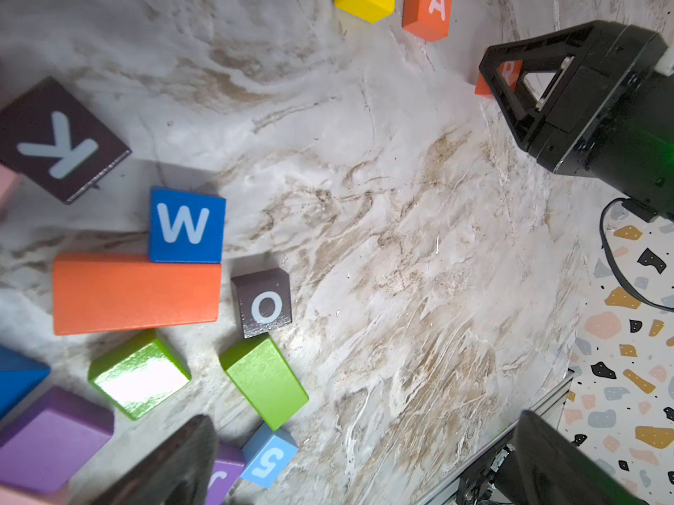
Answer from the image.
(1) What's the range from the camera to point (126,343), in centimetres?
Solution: Approximately 15.2 cm.
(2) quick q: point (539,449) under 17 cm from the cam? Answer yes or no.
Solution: Yes
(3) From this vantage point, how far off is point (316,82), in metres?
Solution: Looks like 0.174 m.
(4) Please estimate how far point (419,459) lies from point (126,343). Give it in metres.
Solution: Just about 0.323 m.
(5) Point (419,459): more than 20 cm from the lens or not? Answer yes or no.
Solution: Yes
